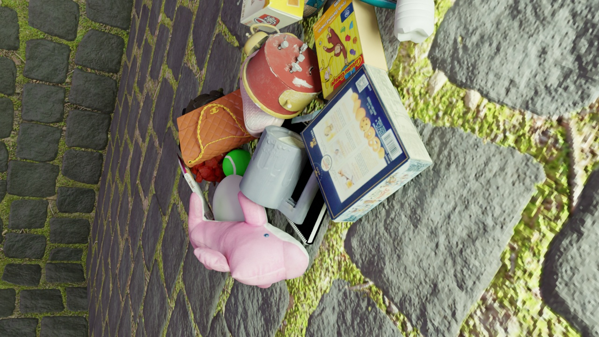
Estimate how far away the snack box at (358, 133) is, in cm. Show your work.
Edges: (336, 92), (390, 195)
Real size ≈ 14.6 cm
Size in the image = √((390 - 336)² + (195 - 92)²) = 116 px
Focal length ≈ 430 px
Distance from the camera = focal length × real size / size in the image = 430 × 14.6 / 116 = 54.1 cm
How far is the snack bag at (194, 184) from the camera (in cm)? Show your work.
Edges: (178, 155), (212, 220)
Real size ≈ 16.2 cm
Size in the image = √((212 - 178)² + (220 - 155)²) = 73 px
Distance from the camera = focal length × real size / size in the image = 430 × 16.2 / 73 = 95.4 cm
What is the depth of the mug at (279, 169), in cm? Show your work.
Edges: (299, 134), (265, 207)
Real size ≈ 12.2 cm
Size in the image = √((299 - 265)² + (207 - 134)²) = 81 px
Distance from the camera = focal length × real size / size in the image = 430 × 12.2 / 81 = 64.8 cm
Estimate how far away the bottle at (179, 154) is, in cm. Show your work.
Edges: (184, 107), (192, 177)
Real size ≈ 18.5 cm
Size in the image = √((192 - 184)² + (177 - 107)²) = 70 px
Distance from the camera = focal length × real size / size in the image = 430 × 18.5 / 70 = 113.6 cm
